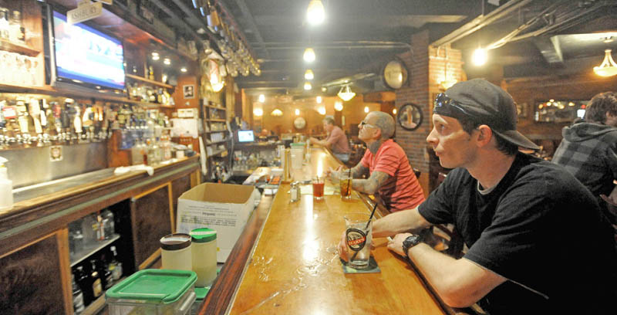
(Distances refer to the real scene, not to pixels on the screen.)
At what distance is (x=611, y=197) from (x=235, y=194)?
3.17 meters

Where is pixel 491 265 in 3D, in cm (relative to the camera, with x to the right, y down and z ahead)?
(52, 31, 87)

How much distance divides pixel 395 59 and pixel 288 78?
17.0 ft

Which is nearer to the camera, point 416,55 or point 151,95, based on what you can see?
point 151,95

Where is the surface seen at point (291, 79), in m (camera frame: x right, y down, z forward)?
(-0.66, -2.94, 11.51)

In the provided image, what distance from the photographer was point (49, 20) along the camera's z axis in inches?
106

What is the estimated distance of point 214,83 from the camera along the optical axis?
519 centimetres

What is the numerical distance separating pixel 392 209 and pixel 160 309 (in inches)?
86.0

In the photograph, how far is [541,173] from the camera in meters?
0.94

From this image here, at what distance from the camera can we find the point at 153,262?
346cm

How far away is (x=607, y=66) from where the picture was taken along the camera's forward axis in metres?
5.68

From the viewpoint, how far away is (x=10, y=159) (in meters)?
2.65

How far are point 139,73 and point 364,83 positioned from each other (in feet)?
24.6

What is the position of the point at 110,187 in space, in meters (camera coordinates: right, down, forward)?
(-1.88, 0.29, 2.88)

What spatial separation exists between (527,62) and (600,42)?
1.67 m

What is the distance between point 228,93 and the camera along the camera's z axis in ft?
30.9

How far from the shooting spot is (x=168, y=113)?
616 cm

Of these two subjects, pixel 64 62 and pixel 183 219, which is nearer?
pixel 183 219

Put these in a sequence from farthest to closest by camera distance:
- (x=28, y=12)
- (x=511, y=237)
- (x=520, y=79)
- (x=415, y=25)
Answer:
(x=520, y=79) > (x=415, y=25) > (x=28, y=12) > (x=511, y=237)

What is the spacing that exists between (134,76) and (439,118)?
14.4 feet

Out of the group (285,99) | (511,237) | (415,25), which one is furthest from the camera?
(285,99)

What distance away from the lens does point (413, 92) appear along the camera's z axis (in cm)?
657

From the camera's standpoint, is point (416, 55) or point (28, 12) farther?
point (416, 55)
